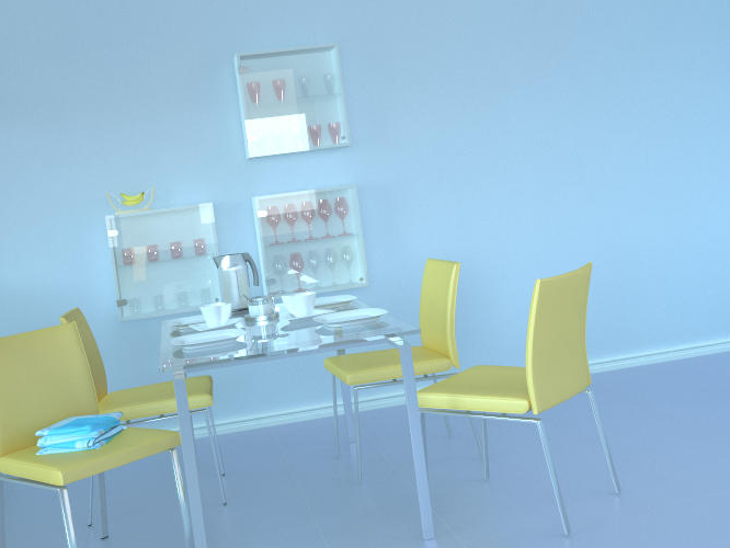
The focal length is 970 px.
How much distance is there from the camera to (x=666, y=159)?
4.68 metres

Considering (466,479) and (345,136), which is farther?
(345,136)

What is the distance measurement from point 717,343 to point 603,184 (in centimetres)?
95

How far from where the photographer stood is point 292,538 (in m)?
2.92

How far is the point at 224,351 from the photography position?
2778 millimetres

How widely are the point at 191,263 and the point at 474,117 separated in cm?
146

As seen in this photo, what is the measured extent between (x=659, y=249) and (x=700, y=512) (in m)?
2.14

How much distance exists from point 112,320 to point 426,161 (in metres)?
1.58

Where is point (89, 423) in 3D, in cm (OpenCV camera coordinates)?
(-78, 42, 275)

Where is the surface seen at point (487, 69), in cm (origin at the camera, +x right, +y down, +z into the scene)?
(56, -94, 447)

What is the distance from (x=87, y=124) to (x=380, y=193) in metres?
1.33

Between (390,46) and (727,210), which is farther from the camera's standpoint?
(727,210)

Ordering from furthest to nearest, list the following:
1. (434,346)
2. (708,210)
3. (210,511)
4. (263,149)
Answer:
(708,210) → (263,149) → (434,346) → (210,511)

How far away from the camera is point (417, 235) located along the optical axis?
4.46 meters

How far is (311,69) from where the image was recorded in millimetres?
4151

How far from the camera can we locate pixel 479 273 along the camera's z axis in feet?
14.9

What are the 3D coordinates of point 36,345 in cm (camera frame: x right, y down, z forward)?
(-100, 22, 293)

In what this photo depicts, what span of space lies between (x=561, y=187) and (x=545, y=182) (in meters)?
0.08

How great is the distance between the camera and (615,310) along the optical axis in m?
4.67

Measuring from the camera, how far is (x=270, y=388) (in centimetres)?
436

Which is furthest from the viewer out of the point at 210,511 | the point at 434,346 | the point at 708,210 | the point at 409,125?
the point at 708,210

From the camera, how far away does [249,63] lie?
161 inches

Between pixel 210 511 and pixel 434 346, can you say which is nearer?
pixel 210 511
